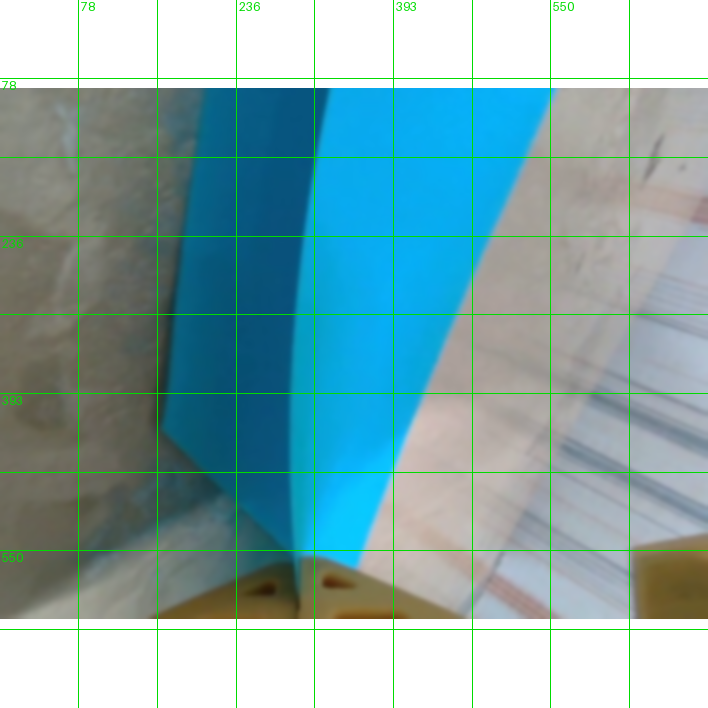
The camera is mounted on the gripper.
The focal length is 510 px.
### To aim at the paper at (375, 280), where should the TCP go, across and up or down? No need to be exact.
2 cm to the right, 5 cm up

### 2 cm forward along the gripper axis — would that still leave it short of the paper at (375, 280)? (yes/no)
Yes

